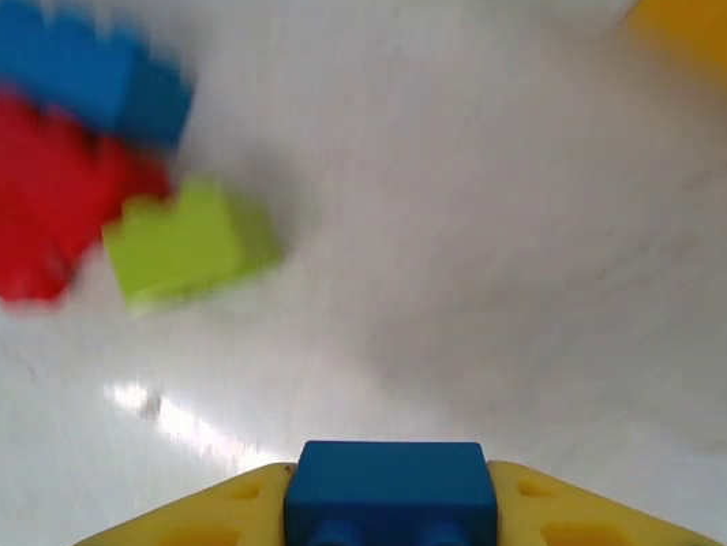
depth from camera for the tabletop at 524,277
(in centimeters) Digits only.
14.4

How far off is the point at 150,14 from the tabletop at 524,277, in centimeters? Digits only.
13.1

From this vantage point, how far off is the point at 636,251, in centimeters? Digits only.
14.0

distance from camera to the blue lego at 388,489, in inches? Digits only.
3.0

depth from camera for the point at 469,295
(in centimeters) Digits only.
14.7

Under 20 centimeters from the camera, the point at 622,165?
Yes.

